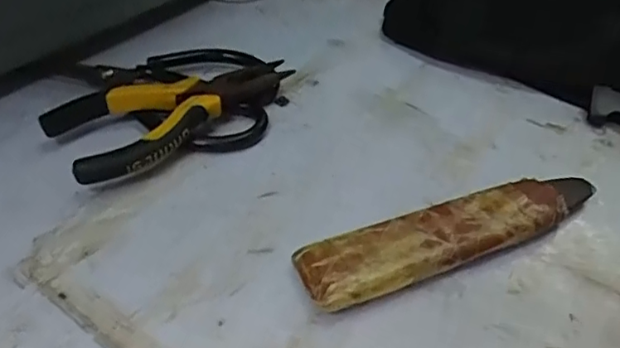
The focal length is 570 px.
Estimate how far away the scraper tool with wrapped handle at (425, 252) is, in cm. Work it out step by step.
Edges: (303, 284), (595, 187)
Actual span ≈ 17.0 cm
Span in the image = √((595 - 303)² + (284 - 187)²) = 308 px
Depth = focal length × actual span / span in the image = 570 × 17.0 / 308 = 31.5 cm
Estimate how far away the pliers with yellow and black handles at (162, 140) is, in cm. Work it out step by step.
Edges: (46, 134), (294, 71)
Actual span ≈ 16.8 cm
Span in the image = √((294 - 46)² + (134 - 71)²) = 256 px
Depth = focal length × actual span / span in the image = 570 × 16.8 / 256 = 37.4 cm
